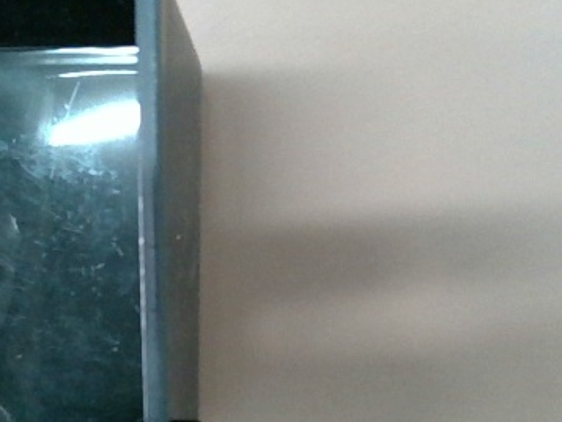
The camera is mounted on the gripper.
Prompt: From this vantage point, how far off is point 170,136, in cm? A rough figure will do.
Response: 13cm

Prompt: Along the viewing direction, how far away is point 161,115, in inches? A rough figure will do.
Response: 4in

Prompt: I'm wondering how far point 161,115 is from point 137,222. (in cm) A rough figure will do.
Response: 12cm

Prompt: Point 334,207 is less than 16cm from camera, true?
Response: Nope

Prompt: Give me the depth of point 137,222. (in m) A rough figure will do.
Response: 0.22m

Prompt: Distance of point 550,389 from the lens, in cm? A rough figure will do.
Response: 27cm

